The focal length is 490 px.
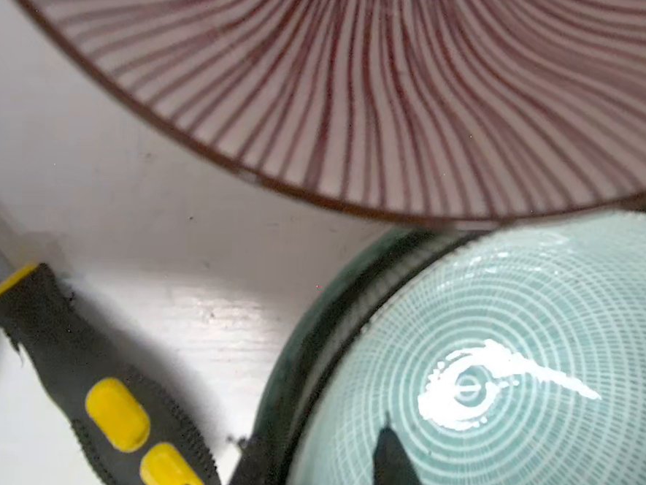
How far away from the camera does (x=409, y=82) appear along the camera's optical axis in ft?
0.236

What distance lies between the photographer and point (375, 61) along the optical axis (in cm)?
7.5

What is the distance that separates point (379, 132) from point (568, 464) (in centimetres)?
12.4

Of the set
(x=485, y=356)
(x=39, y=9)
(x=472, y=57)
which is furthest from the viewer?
(x=485, y=356)

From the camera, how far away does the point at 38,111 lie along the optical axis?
129 mm

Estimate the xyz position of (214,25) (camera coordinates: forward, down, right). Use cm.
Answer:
(6.2, -2.7, -1.4)

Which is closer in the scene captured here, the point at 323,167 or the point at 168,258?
the point at 323,167

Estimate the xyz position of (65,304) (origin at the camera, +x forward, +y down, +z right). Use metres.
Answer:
(0.139, 0.015, -0.071)

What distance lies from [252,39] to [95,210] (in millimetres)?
93

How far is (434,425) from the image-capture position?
14.9cm

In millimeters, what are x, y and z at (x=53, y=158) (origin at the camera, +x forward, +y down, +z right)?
(133, -22, -74)

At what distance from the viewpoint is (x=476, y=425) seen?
15.0 cm

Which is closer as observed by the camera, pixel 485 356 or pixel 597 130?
pixel 597 130

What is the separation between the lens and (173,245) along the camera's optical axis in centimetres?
14.5

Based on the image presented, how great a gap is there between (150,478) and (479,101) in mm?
124

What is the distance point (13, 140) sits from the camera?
131 mm

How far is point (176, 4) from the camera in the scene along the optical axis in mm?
58

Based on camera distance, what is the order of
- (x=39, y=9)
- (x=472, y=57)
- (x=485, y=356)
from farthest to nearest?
(x=485, y=356) → (x=472, y=57) → (x=39, y=9)

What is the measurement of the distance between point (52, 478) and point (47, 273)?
6.5cm

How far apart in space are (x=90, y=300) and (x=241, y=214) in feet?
0.163

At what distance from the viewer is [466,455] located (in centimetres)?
15.0

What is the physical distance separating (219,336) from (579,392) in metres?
0.102

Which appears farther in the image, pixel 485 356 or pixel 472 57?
pixel 485 356
